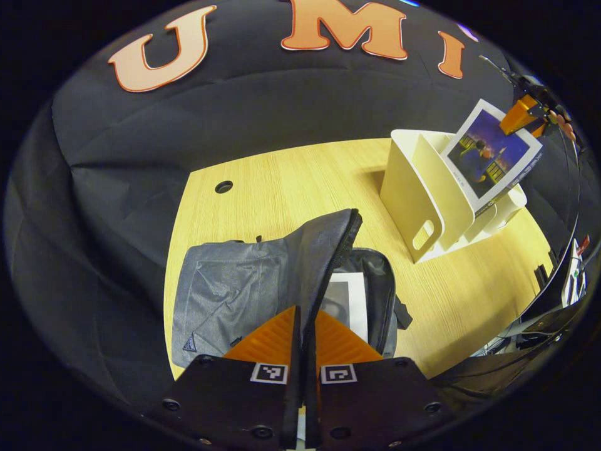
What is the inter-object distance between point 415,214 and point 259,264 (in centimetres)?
30.9

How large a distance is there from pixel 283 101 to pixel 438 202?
19.54 inches

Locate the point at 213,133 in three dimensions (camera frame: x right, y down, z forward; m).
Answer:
(-0.264, -0.319, 0.507)

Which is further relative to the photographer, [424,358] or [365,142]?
[365,142]

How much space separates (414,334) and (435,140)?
0.472 m

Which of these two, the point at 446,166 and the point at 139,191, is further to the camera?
the point at 139,191

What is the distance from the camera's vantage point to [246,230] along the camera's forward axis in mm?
455

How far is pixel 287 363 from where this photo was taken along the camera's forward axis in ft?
0.231

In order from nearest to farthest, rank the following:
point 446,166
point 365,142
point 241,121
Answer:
point 446,166, point 241,121, point 365,142

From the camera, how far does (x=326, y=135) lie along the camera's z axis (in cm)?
61.5

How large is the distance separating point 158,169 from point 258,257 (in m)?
0.551

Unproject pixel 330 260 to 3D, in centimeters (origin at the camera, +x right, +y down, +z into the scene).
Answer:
(2.0, 2.6, 12.6)

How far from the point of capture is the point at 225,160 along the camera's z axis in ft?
2.026

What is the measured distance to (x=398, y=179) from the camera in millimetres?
367

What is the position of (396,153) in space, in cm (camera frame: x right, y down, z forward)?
(19.1, -16.5, 34.3)

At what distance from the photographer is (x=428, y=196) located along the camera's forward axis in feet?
0.908

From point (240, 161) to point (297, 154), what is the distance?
0.192 m

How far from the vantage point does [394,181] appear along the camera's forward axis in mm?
390

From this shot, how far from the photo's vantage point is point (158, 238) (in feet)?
2.256

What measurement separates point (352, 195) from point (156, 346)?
3.014 ft

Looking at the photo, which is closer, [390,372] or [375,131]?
[390,372]

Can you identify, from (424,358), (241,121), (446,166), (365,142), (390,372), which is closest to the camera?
(390,372)

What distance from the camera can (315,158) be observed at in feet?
1.977
